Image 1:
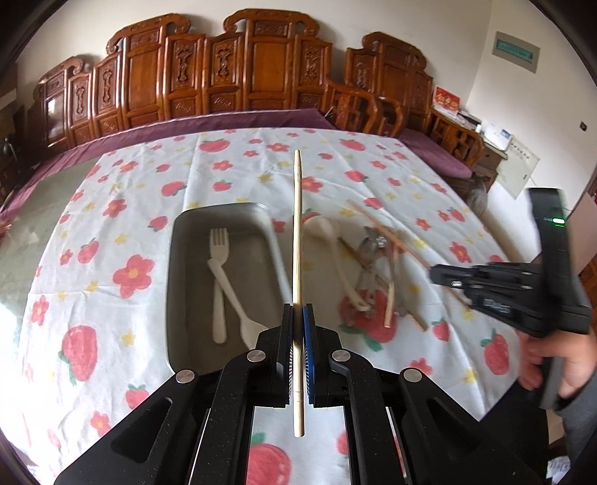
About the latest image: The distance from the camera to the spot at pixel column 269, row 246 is 31 centimetres.
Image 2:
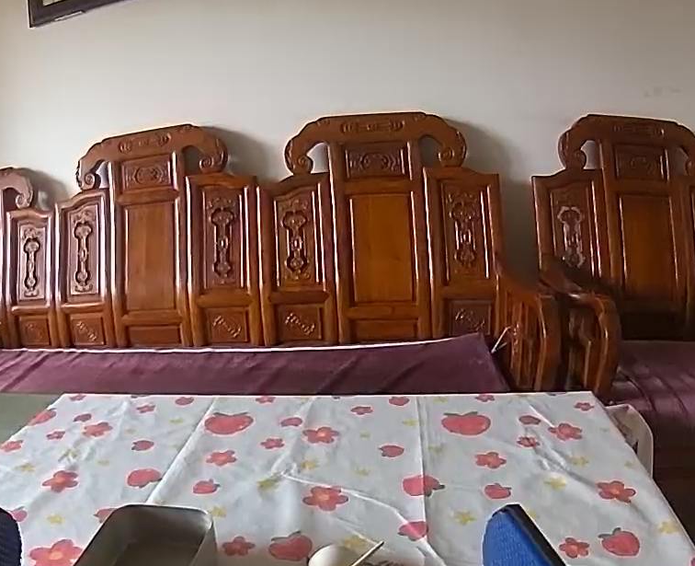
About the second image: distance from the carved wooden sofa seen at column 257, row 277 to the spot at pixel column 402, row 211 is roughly 46 centimetres
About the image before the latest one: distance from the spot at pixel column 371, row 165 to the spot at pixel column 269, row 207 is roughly 32 centimetres
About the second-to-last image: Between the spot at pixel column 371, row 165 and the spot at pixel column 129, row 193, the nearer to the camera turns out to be the spot at pixel column 129, row 193.
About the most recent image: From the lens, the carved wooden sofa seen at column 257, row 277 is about 164 centimetres away.
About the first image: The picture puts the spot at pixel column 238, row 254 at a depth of 30 centimetres.
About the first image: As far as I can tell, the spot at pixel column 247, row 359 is 8 centimetres from the camera.
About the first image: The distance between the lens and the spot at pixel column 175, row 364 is 16 centimetres.
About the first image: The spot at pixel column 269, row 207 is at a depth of 37 centimetres.
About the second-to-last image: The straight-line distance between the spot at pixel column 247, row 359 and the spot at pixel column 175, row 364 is 13 centimetres.
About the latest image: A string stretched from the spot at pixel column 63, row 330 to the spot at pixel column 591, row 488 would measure 164 centimetres.
